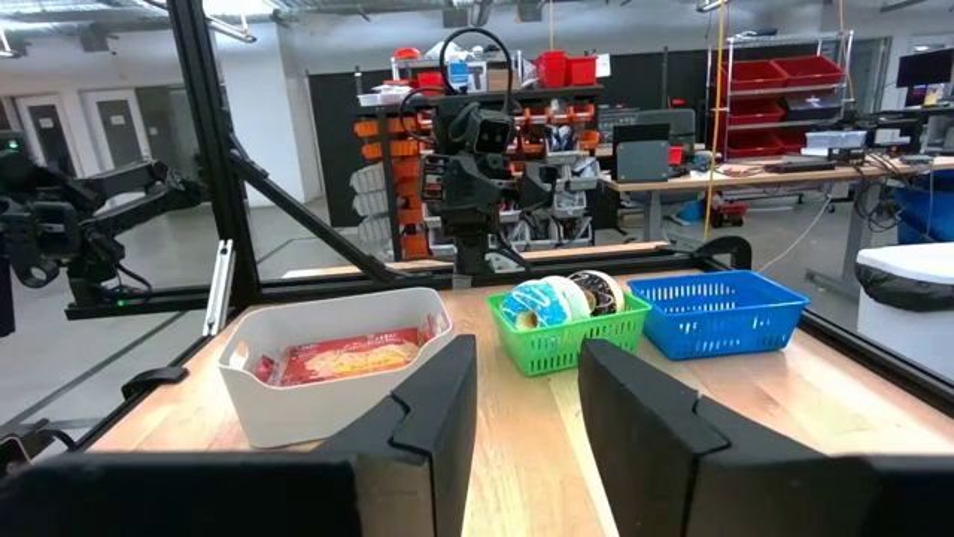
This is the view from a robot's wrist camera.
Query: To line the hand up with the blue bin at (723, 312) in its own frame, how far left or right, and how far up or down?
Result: 22.8cm to the right, then 14.7cm down
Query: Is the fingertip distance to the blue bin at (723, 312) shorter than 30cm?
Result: nope
